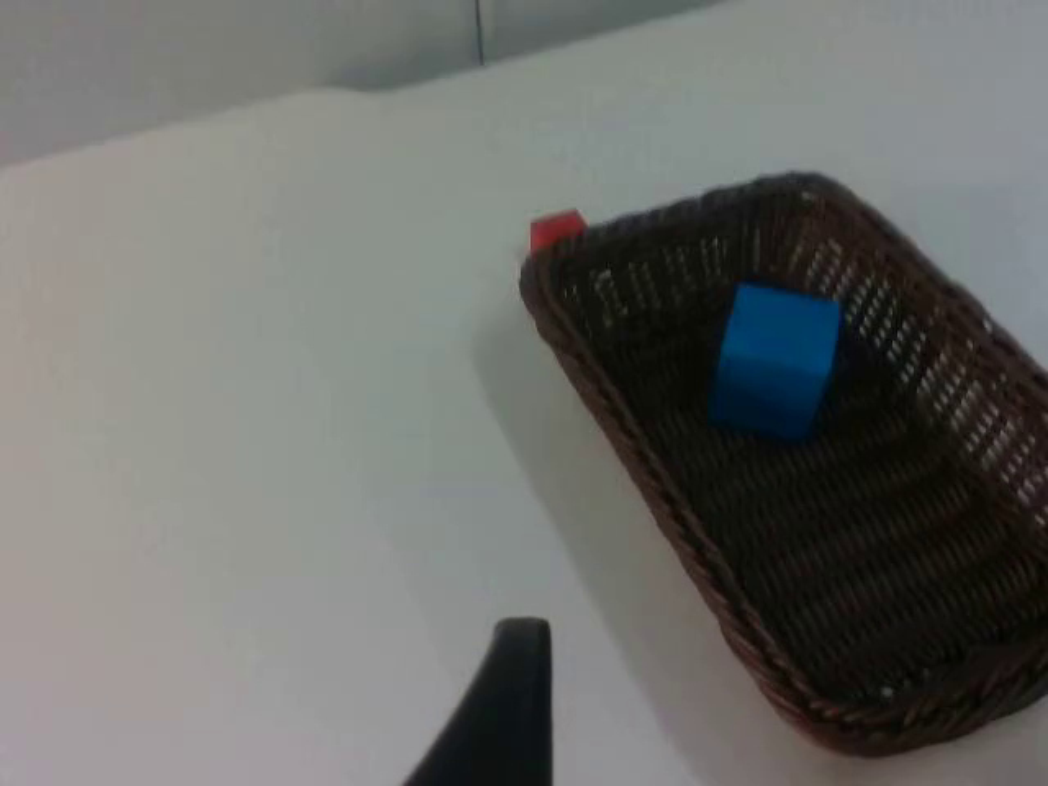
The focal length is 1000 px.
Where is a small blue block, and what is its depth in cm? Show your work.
Position in the image: (780, 339)
Opposite edges: (760, 431), (791, 293)
Span in pixels = sqrt((791 - 760)^2 + (431 - 293)^2) = 141 px
Physical span ≈ 6.7 cm
Depth = focal length * physical span / span in pixels = 1000 * 6.7 / 141 = 47.5 cm
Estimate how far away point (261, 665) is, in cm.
43.2
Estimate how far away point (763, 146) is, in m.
0.681
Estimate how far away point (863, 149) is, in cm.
67.5
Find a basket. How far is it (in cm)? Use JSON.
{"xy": [868, 557], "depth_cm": 45.0}
